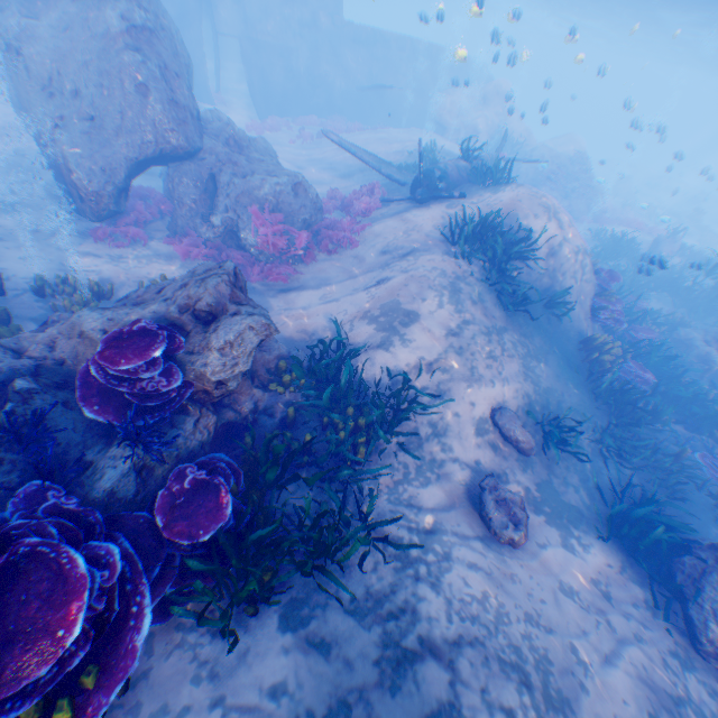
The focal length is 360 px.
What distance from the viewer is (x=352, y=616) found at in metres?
4.49

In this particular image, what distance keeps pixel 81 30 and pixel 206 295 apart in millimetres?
11408

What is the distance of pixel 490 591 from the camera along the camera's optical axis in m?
5.43

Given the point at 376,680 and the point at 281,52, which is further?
the point at 281,52

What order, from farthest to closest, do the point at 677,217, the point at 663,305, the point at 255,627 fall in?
the point at 677,217
the point at 663,305
the point at 255,627

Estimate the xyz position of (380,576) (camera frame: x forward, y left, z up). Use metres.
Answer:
(5.11, -0.31, -3.09)

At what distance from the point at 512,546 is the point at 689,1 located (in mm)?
37649

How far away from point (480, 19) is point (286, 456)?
9815cm

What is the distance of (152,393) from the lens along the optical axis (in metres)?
5.02

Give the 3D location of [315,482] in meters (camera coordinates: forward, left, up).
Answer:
(6.38, 0.77, -2.20)

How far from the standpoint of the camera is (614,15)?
33781 millimetres

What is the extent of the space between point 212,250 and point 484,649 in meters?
11.3

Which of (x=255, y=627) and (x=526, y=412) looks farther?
(x=526, y=412)

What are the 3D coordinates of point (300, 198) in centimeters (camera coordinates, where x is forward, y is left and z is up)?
(1180, 194, 529)

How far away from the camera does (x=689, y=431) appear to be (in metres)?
10.8

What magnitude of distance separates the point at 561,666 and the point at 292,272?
10164 mm

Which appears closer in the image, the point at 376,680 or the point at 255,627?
the point at 376,680

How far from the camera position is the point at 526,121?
77562 mm

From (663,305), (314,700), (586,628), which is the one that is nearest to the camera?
(314,700)

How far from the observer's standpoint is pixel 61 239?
400 inches

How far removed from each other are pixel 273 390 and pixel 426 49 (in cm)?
3538

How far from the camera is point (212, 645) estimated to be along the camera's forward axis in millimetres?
3977

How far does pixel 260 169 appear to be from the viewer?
39.1ft
